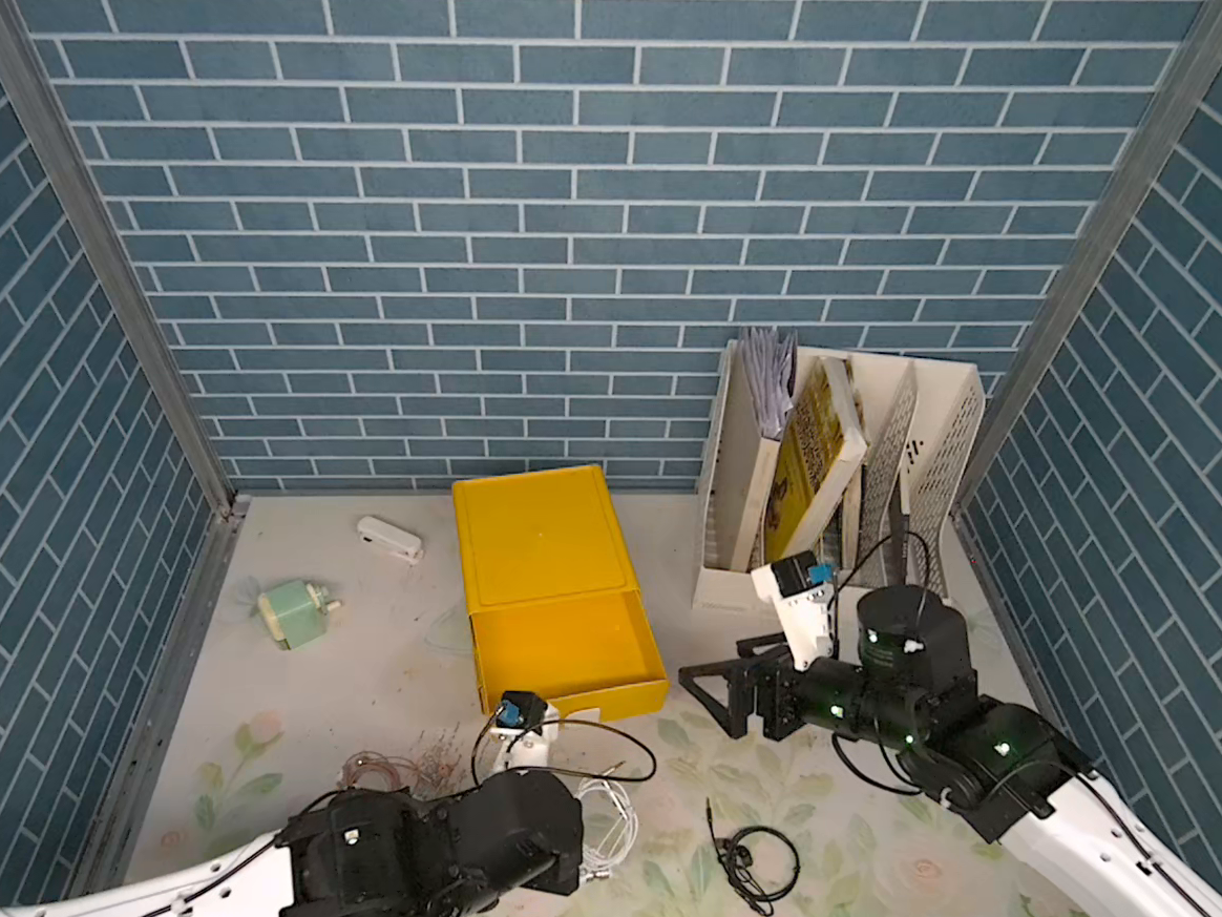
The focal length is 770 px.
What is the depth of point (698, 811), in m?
0.91
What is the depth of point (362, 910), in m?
0.44
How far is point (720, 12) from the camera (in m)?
0.76
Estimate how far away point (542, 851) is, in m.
0.47
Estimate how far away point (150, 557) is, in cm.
107.3
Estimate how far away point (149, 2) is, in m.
0.76
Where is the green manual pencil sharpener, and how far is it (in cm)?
(296, 610), 99.7 cm
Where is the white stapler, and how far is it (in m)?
(374, 532), 1.151 m
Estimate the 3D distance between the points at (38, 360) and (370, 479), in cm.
49.4
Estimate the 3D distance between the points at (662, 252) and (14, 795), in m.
0.94
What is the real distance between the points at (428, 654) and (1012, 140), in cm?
93.1
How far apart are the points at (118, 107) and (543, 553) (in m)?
0.66
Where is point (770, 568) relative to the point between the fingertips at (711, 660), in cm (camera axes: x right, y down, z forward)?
3.3, -8.6, -8.1
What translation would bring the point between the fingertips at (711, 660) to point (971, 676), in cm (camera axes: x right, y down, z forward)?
15.1, -1.0, -17.4
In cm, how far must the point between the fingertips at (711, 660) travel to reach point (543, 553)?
24.4
